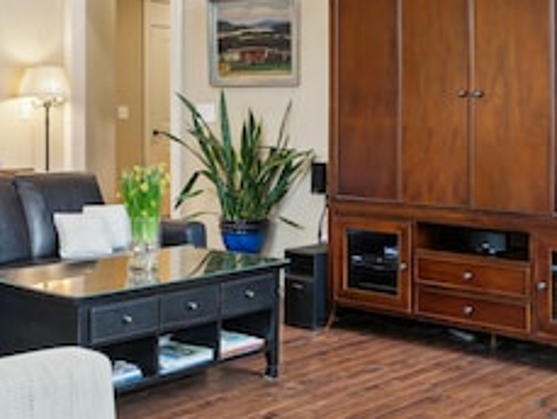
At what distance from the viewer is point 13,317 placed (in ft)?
12.4

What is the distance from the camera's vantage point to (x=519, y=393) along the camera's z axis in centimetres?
440

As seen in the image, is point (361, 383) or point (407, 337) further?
point (407, 337)

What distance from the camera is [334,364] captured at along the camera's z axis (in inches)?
187

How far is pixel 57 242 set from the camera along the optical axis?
497 cm

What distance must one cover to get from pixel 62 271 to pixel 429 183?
200 cm

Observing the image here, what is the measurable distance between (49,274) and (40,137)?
12.4ft

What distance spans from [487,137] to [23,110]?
394cm

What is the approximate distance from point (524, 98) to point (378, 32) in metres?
0.87

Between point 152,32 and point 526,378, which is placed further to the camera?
point 152,32

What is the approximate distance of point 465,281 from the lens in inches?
197

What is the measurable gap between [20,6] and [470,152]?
401 cm

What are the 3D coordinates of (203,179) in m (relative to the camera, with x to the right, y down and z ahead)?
(-0.54, -0.22, 6.74)

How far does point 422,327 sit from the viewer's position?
18.3 feet

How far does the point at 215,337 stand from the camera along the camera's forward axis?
412cm

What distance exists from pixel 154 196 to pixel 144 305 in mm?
501

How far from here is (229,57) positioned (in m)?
6.52

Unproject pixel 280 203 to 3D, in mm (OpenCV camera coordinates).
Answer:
(2, -47, 6367)

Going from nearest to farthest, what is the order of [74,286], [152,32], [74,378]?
[74,378] → [74,286] → [152,32]

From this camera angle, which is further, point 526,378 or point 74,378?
point 526,378

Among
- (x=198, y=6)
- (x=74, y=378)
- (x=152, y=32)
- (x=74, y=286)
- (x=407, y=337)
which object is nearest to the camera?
(x=74, y=378)

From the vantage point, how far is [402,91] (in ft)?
16.7

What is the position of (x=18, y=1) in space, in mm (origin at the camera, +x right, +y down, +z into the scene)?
(-2058, -1642, 7212)
